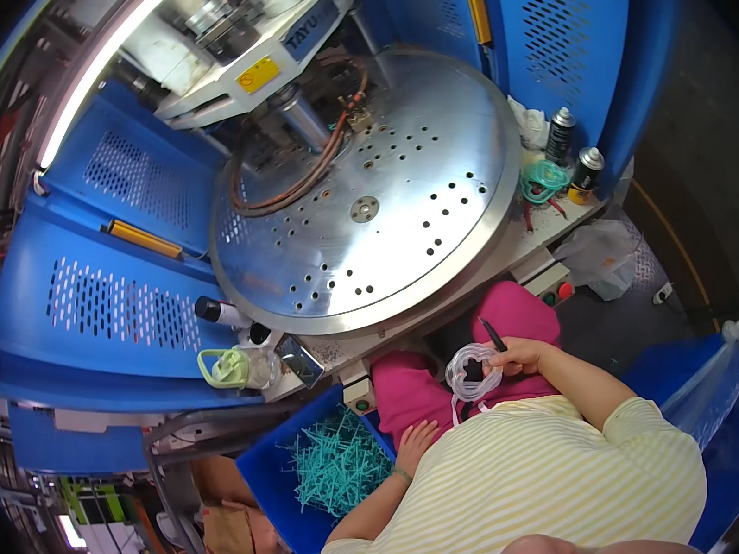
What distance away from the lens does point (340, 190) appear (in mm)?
722

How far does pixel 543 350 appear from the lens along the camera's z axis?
0.437 metres

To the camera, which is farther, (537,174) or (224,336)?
(224,336)

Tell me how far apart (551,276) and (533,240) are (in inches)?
3.85

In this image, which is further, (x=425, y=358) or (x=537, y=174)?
(x=425, y=358)

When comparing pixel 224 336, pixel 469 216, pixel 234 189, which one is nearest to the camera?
pixel 469 216

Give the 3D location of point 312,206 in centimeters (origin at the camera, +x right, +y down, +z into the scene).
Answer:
(-15.4, -19.0, 74.4)

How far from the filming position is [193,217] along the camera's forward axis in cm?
97.5

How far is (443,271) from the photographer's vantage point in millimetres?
572

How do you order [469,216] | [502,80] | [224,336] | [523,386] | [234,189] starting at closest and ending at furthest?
[523,386] < [469,216] < [502,80] < [224,336] < [234,189]

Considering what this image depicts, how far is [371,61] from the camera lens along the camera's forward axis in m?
0.884

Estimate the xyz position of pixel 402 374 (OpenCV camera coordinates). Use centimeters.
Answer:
(8.4, 24.5, 68.3)

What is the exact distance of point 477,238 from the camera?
1.836ft

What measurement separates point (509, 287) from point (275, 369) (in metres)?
0.682

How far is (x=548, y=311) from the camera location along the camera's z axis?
53.1 cm

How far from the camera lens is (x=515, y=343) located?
0.473 meters

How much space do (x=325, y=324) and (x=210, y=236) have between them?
62.5 cm

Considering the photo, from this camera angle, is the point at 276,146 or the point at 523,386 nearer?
the point at 523,386

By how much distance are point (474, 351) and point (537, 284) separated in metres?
0.268

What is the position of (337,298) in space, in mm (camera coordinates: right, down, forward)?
(-73, 47, 637)

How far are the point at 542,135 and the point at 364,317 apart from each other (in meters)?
0.697

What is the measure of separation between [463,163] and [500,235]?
19.4cm

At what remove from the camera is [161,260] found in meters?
0.710
